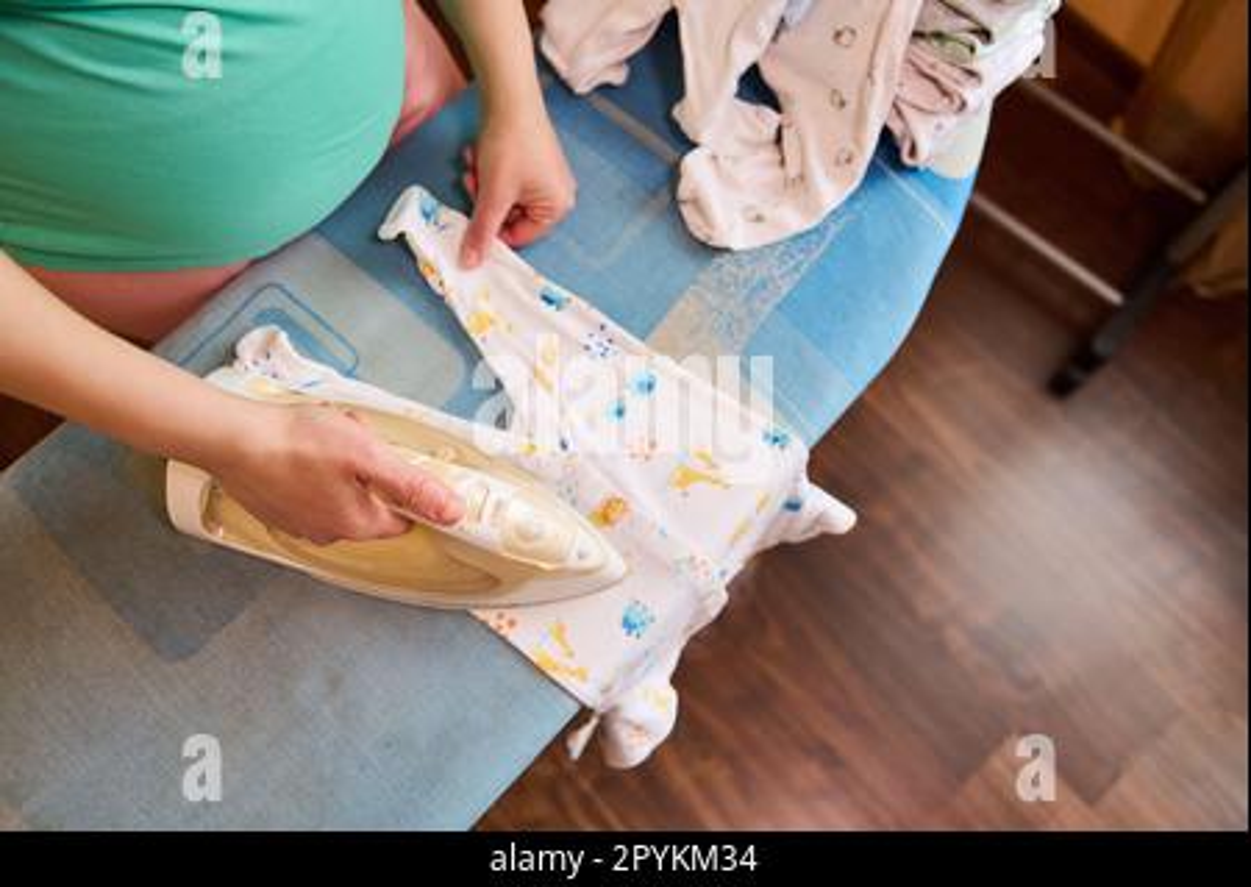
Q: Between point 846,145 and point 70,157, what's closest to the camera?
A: Point 70,157
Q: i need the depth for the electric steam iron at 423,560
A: 102.8 cm
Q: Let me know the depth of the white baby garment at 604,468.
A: 106.4 cm
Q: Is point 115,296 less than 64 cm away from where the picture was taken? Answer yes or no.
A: No
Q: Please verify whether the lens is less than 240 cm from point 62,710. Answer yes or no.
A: Yes
